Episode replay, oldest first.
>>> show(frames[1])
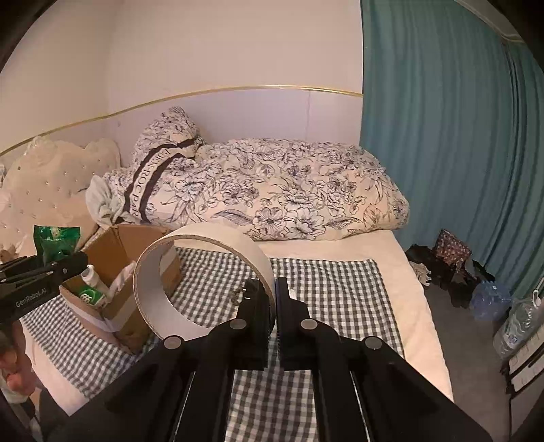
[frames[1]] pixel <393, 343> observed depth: 32.2 centimeters
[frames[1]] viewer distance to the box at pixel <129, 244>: 50.7 centimeters
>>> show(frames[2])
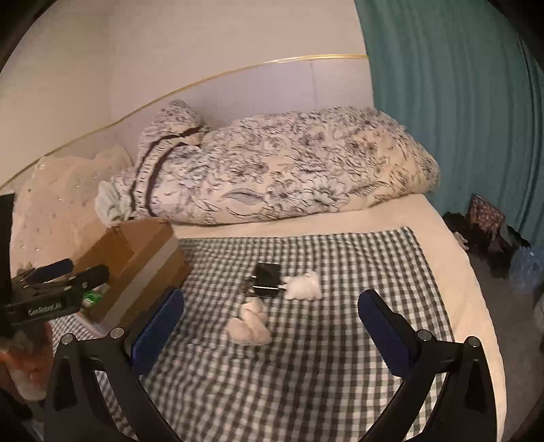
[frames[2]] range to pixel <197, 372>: 26.3 centimeters
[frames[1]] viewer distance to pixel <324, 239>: 68.0 centimeters
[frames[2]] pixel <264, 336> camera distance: 29.3 centimeters
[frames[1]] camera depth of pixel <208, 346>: 6.1 centimeters
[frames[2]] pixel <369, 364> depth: 23.0 centimeters
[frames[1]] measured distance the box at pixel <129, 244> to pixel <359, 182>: 79.7 centimeters
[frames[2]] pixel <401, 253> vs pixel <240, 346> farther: pixel <401, 253>
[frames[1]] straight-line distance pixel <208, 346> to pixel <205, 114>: 146.3 centimeters
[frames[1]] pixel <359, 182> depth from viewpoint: 71.7 centimeters
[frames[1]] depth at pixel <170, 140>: 83.7 centimeters
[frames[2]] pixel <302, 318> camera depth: 33.0 centimeters
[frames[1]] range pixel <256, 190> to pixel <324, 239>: 27.8 centimeters
